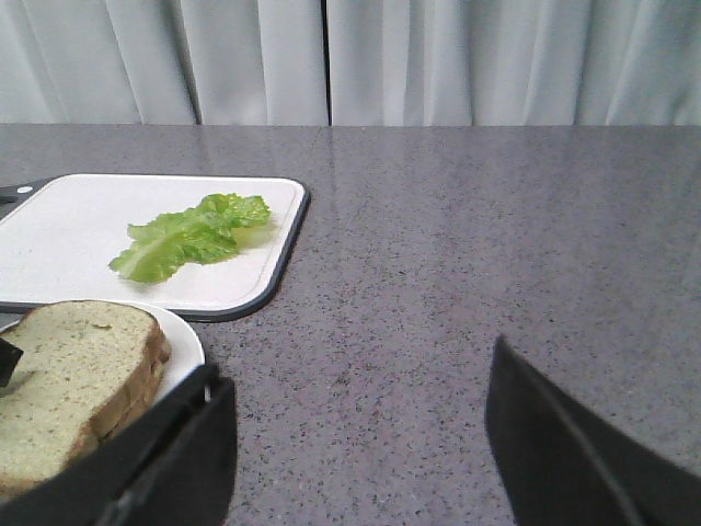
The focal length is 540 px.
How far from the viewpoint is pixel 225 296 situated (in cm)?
44.1

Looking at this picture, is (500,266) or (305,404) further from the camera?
(500,266)

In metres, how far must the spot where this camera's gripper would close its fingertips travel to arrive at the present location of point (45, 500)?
0.06

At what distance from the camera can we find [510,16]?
2.228 ft

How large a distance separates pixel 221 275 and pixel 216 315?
55 mm

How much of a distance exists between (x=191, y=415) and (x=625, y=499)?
0.213 ft

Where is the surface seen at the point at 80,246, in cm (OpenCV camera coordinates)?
(-25.4, -0.4, 51.7)

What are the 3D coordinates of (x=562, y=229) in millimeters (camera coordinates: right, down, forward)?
(207, -20, 522)

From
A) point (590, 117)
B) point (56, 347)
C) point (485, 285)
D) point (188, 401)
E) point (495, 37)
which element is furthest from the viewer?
point (590, 117)

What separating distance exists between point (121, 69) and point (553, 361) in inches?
26.95

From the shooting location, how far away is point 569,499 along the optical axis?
0.253ft

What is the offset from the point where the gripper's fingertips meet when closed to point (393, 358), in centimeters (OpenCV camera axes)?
(3.0, 4.5, 26.8)

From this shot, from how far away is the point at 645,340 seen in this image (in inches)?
15.43

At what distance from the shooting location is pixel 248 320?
1.393 ft

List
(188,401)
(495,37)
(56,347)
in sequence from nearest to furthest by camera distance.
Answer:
(188,401), (56,347), (495,37)

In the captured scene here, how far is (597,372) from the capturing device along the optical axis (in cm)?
36.8

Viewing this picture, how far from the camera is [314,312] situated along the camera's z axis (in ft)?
1.41

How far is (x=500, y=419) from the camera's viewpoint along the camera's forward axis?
0.348 feet

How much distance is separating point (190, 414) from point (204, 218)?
1.393 feet

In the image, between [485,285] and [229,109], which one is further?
[229,109]

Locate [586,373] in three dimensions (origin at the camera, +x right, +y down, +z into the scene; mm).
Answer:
(162, 83, 367)

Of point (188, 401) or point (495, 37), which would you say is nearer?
point (188, 401)

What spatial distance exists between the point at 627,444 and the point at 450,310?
1.152 feet

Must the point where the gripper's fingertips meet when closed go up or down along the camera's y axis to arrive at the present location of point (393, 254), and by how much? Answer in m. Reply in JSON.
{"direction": "up", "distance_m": 0.028}

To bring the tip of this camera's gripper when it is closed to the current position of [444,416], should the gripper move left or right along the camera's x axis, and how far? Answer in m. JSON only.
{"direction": "right", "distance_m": 0.058}

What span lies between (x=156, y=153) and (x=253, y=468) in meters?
0.51

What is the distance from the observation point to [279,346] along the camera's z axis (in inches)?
15.67
